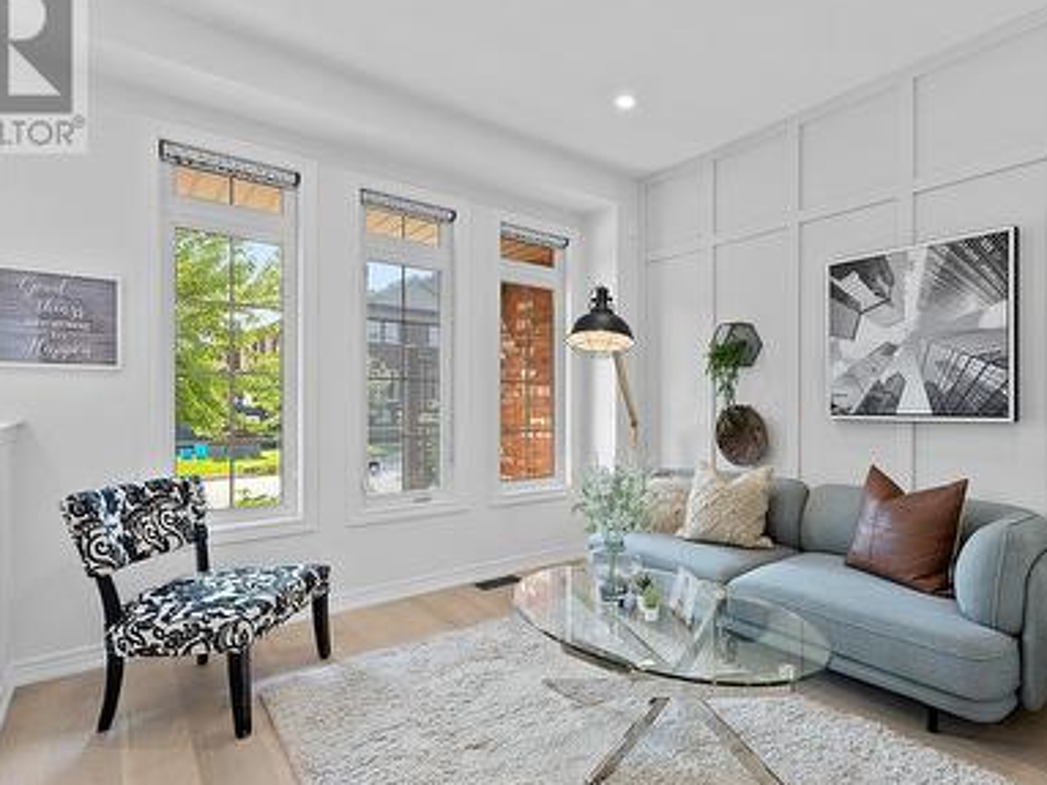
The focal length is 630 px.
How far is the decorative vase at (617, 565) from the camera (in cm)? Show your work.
Opposite edges: (613, 530), (613, 602)
Physical size ≈ 31.0 cm
Apparent size = 602 - 530 = 72 px
Distance from the camera = focal length · physical size / apparent size = 630 · 31.0 / 72 = 271.2 cm
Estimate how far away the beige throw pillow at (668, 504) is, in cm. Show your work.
Opposite edges: (668, 475), (668, 534)
Physical size ≈ 34.9 cm
Apparent size = 534 - 475 = 59 px
Distance from the camera = focal length · physical size / apparent size = 630 · 34.9 / 59 = 372.7 cm
